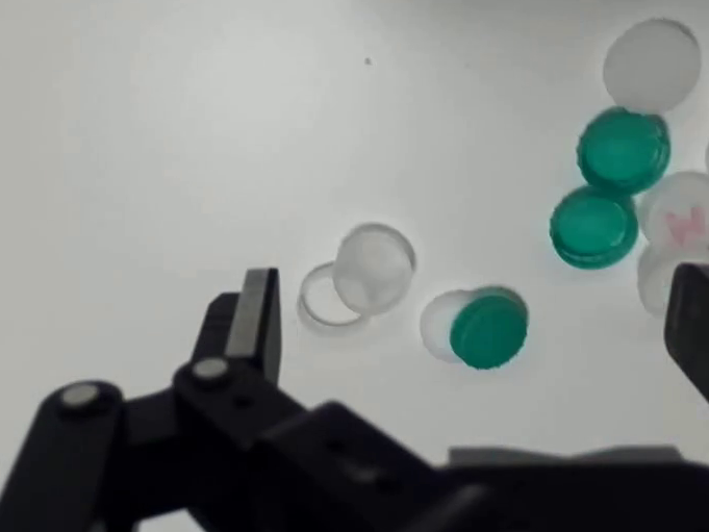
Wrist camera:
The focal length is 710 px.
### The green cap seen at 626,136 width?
4.1 cm

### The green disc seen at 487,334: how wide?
4.1 cm

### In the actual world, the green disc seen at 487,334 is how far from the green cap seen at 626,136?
11.9 cm

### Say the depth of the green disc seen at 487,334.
36.7 cm

